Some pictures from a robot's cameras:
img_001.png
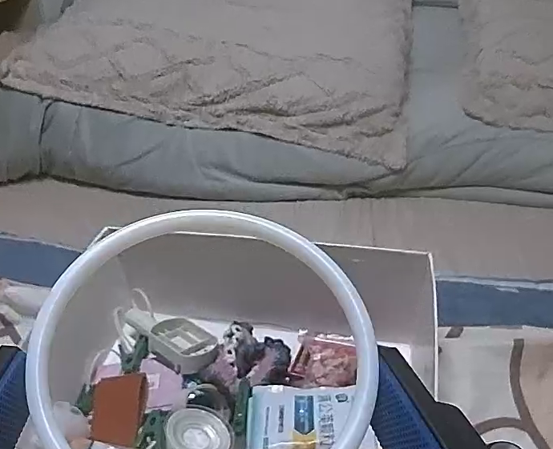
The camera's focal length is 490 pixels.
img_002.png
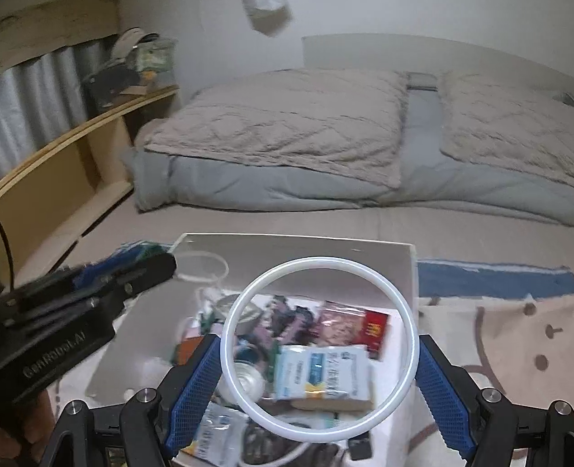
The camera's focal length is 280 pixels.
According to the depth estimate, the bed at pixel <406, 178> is 57.6 centimetres from the camera.
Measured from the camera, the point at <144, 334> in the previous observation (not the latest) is 46.0 centimetres away.
